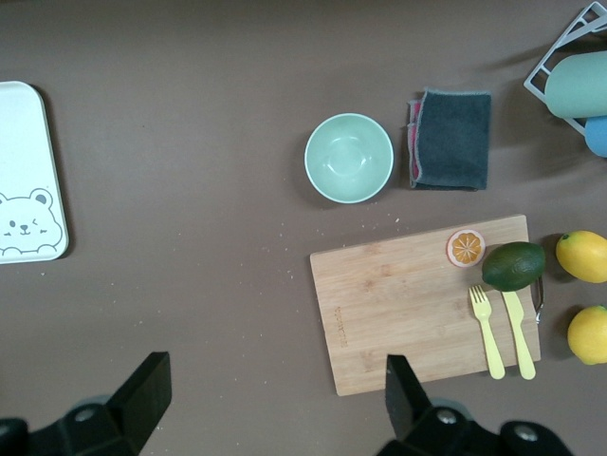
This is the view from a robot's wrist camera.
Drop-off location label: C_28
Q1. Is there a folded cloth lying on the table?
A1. Yes, a folded cloth is lying on the table.

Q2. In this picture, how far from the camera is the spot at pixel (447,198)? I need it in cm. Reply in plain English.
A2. The distance from the camera to the spot at pixel (447,198) is 55.2 cm.

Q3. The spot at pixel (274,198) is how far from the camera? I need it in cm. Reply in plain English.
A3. The camera is separated from the spot at pixel (274,198) by 55.8 cm.

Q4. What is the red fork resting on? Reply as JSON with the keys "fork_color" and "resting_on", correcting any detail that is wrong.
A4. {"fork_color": "yellow", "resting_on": "wooden cutting board"}

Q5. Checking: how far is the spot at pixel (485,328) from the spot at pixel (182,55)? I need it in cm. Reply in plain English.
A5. The straight-line distance between the spot at pixel (485,328) and the spot at pixel (182,55) is 61.1 cm.

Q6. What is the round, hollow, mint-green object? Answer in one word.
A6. Bowl

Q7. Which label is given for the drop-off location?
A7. C_28

